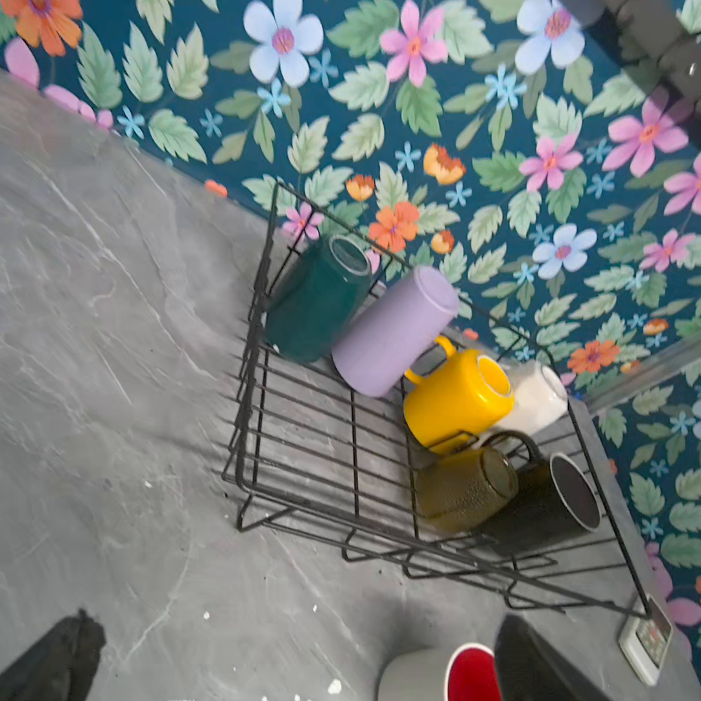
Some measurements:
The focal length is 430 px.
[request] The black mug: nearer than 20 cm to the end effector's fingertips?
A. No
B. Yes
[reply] A. No
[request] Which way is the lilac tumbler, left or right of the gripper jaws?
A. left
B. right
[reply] B. right
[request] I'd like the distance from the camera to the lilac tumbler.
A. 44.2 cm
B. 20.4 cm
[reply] A. 44.2 cm
